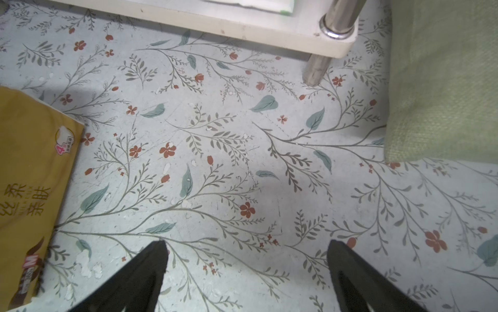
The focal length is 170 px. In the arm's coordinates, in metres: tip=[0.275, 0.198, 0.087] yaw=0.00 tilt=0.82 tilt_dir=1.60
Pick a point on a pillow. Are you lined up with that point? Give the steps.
Pillow: pixel (443, 80)
Where the gripper would land, going straight down: (250, 240)
Gap right in the picture: about 0.132 m
Gap up in the picture: about 0.099 m
Picture right, in the arm's axes = (cos(yaw), sin(yaw)) = (cos(0.00), sin(0.00)) = (1.000, 0.000)
Picture up, in the arm's axes = (-sin(yaw), cos(yaw)) = (0.000, 1.000)
Move = gap right * picture right + gap up * picture up = 0.132 * (1.000, 0.000) + 0.099 * (0.000, 1.000) = (0.132, 0.099) m
Goal = tip + move = (0.275, 0.198) + (0.132, 0.099) = (0.407, 0.297) m
Distance to move = sqrt(0.132^2 + 0.099^2) = 0.165 m
Lined up (within 0.02 m)? 0.165 >= 0.02, so no
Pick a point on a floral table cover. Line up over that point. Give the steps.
Floral table cover: pixel (229, 161)
Where the gripper would land, going straight down: (250, 240)
Gap right in the picture: about -0.023 m
Gap up in the picture: about 0.073 m
Picture right, in the arm's axes = (cos(yaw), sin(yaw)) = (cos(0.00), sin(0.00)) = (1.000, 0.000)
Picture up, in the arm's axes = (-sin(yaw), cos(yaw)) = (0.000, 1.000)
Move = gap right * picture right + gap up * picture up = -0.023 * (1.000, 0.000) + 0.073 * (0.000, 1.000) = (-0.023, 0.073) m
Goal = tip + move = (0.275, 0.198) + (-0.023, 0.073) = (0.252, 0.271) m
Distance to move = sqrt((-0.023)^2 + 0.073^2) = 0.077 m
Already lined up (within 0.02 m)? 0.077 >= 0.02, so no
